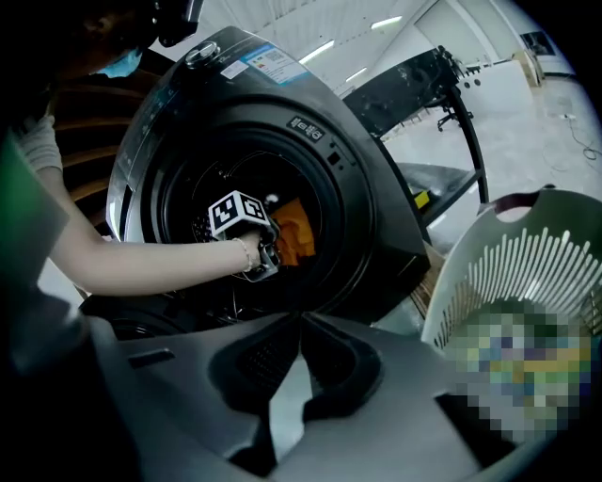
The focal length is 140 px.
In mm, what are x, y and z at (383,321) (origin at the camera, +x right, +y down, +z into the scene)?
(261, 259, 392)

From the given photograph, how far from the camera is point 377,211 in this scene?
0.248 m

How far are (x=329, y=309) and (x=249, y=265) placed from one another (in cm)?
22.9

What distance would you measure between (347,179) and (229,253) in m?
0.229

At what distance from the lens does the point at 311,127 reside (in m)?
0.188

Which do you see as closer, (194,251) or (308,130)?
(194,251)

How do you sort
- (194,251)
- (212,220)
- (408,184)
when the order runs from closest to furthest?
(194,251) < (212,220) < (408,184)

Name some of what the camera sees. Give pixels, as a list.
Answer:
- basket (508, 274)

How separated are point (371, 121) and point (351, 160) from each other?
227mm

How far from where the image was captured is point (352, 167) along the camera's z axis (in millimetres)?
218

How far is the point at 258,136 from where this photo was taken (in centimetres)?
18.9

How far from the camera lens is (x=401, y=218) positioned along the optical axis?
0.269 metres

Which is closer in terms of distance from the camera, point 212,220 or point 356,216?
point 212,220

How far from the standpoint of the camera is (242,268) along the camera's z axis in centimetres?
22.6

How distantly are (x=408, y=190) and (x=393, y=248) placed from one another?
0.259 m

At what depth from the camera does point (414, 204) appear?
41.9 centimetres

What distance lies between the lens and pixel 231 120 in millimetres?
170

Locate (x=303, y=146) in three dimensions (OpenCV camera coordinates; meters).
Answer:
(0.000, -0.153, 0.202)
